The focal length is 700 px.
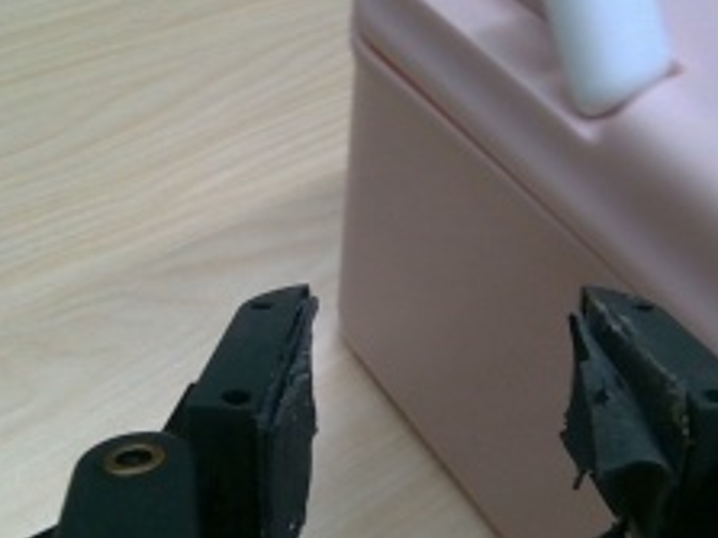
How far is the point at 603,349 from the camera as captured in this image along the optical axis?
0.310ft

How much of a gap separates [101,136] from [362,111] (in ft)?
0.611

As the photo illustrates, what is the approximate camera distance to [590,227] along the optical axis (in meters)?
0.126

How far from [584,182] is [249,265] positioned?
0.587 ft

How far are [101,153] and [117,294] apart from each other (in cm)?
8.2

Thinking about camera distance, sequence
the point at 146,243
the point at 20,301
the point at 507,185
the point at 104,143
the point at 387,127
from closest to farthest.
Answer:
the point at 507,185 → the point at 387,127 → the point at 20,301 → the point at 146,243 → the point at 104,143

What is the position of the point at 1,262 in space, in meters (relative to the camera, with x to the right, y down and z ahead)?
(-0.137, -0.002, 0.274)

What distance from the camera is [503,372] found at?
0.573 ft

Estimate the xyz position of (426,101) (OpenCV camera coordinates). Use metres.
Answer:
(0.015, -0.037, 0.155)

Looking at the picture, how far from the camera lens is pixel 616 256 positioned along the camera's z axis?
124mm

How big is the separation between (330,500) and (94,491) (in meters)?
0.167

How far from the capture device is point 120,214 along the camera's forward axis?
0.968 ft

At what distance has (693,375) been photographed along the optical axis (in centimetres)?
7.7

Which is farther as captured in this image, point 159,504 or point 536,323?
point 536,323

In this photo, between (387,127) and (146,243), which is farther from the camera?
(146,243)

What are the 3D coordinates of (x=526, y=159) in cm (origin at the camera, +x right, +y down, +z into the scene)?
(3.2, -2.1, 13.3)

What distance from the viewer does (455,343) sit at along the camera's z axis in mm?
189

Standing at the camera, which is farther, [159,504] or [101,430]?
[101,430]

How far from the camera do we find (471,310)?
17.6 cm

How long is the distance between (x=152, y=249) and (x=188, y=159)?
0.055m

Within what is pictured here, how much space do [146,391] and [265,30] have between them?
0.753 feet

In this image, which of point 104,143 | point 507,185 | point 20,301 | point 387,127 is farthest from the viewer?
point 104,143

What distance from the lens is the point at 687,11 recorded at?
133 millimetres
